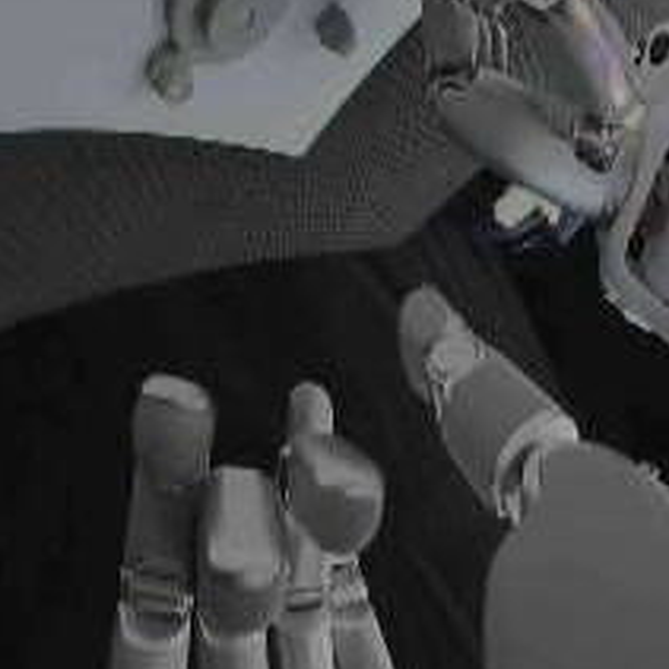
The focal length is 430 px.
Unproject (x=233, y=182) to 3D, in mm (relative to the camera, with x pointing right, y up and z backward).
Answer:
(-80, 98, -338)

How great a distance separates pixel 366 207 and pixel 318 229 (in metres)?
0.073

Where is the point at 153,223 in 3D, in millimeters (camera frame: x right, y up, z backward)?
(-132, 70, -308)

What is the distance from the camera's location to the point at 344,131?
1.237 ft

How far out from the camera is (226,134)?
0.285 m

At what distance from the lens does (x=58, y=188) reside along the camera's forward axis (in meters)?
0.219

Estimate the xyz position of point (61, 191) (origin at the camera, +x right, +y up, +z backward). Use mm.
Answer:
(-154, 72, -222)

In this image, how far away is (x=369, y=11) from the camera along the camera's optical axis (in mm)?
259

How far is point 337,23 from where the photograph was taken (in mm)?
236

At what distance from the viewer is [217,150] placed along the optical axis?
0.294m

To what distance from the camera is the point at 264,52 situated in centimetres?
24.3

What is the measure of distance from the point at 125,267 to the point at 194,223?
0.061 m

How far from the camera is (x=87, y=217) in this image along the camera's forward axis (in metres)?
0.253

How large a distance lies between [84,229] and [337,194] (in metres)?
0.280

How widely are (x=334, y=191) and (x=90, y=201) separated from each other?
27.1 centimetres

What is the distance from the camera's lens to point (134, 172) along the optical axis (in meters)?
0.256

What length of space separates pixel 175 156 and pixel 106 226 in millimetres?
58
